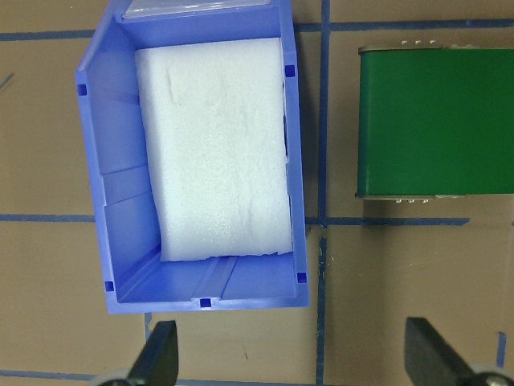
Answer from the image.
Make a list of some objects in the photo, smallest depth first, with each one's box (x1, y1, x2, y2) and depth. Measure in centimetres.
- green box: [357, 48, 514, 199]; 38.9 cm
- blue plastic bin: [75, 0, 308, 313]; 40.9 cm
- white foam sheet: [136, 39, 292, 261]; 43.9 cm

